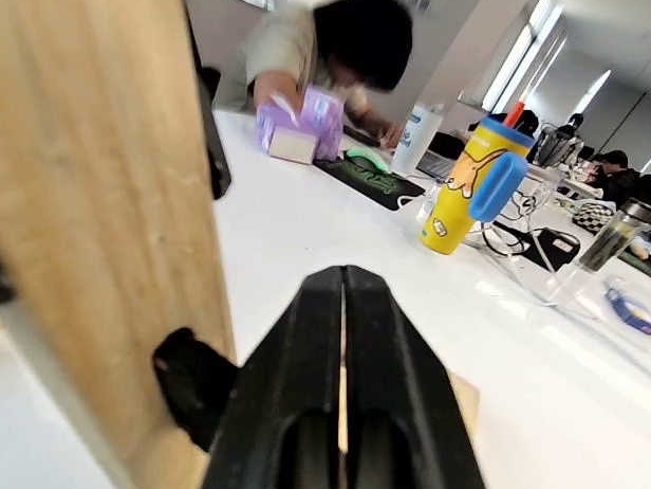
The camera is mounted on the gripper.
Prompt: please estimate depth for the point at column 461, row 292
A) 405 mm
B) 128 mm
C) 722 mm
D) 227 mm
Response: A

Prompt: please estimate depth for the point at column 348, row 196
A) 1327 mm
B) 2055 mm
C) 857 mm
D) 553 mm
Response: D

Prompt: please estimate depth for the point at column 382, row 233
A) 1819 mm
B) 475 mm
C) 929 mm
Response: B

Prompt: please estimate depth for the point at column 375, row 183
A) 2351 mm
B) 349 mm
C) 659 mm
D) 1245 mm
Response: C

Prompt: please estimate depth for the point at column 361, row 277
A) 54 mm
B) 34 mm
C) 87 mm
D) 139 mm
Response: C

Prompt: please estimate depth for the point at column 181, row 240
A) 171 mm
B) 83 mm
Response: B

